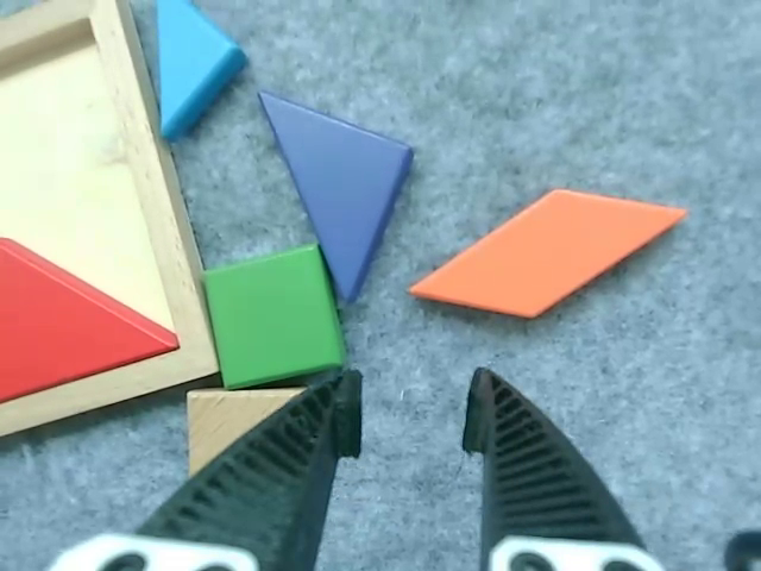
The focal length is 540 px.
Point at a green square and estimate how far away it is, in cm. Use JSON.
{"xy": [275, 314], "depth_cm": 15.6}
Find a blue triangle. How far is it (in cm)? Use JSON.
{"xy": [192, 61], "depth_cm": 16.0}
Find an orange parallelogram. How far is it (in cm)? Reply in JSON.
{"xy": [547, 250], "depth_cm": 14.9}
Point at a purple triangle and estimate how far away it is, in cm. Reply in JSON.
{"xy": [339, 179], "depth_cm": 15.5}
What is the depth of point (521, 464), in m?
0.09
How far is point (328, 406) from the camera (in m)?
0.12
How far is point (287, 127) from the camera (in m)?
0.16
